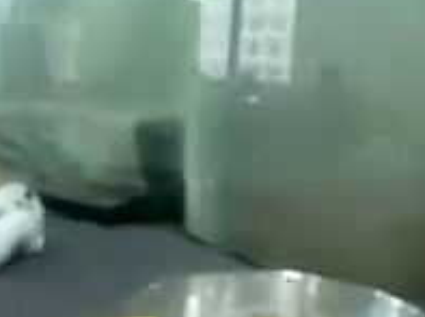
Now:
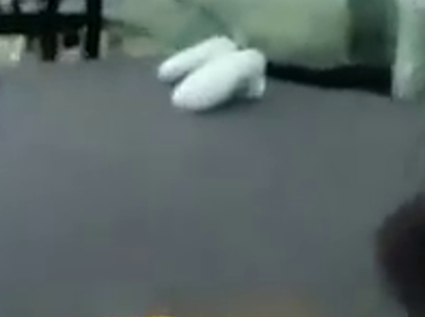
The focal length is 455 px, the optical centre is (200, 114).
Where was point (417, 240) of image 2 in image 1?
out of view
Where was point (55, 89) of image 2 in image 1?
out of view
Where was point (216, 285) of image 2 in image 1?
out of view
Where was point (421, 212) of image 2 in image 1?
out of view
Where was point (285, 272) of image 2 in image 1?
out of view
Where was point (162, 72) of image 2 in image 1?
out of view
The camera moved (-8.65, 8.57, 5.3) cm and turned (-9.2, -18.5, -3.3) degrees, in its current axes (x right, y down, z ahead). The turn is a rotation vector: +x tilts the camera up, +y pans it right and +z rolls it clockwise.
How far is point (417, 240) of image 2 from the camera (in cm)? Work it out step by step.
Match in image 1: out of view, so can't triangulate
Estimated depth ≈ 23.1 cm
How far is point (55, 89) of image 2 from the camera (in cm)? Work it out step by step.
Match in image 1: out of view, so can't triangulate
Estimated depth ≈ 49.8 cm
